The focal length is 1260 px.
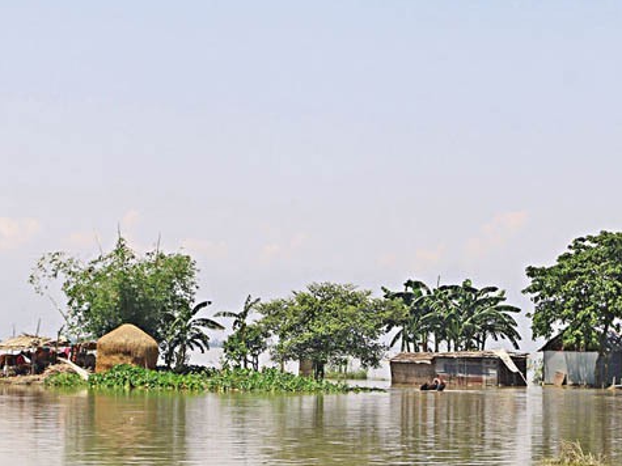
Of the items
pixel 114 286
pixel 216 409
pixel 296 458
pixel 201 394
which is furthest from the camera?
pixel 114 286

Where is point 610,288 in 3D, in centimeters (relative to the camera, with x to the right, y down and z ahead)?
(1289, 240, 5416)

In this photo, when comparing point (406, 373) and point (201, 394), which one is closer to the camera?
point (201, 394)

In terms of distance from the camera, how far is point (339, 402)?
41.2m

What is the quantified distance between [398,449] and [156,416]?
9538 mm

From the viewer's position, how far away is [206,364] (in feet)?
187

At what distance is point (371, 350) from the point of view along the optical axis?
5446 centimetres

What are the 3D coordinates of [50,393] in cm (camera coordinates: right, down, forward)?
(-892, 549, 4302)

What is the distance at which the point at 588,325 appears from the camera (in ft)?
179

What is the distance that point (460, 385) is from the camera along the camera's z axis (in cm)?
5668

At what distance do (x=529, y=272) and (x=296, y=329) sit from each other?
11.7 metres

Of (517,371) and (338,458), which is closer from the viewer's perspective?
(338,458)

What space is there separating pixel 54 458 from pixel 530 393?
109ft

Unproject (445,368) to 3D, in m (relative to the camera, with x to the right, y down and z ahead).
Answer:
(6.16, 6.19, 57.40)

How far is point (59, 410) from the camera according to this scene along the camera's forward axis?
111ft

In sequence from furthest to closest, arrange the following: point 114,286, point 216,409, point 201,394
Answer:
point 114,286
point 201,394
point 216,409

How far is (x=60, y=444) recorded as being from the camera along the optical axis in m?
23.8

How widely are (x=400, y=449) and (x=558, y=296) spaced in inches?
1335

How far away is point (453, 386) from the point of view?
56.5 m

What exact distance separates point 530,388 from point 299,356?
11.4 meters

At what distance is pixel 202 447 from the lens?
23630mm

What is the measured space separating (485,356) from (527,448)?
32634 mm

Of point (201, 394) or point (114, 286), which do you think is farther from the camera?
point (114, 286)
